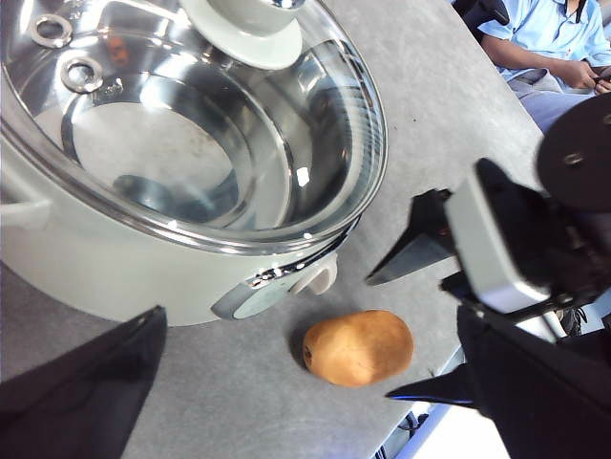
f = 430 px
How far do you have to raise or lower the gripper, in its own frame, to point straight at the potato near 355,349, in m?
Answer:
down 0.129 metres
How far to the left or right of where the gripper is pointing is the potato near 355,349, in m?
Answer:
right 0.033 metres
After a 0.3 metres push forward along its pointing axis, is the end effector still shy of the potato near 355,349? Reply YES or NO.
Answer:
NO
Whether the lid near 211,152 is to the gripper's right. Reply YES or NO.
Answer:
NO
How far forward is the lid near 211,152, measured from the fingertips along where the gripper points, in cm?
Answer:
25.7 centimetres
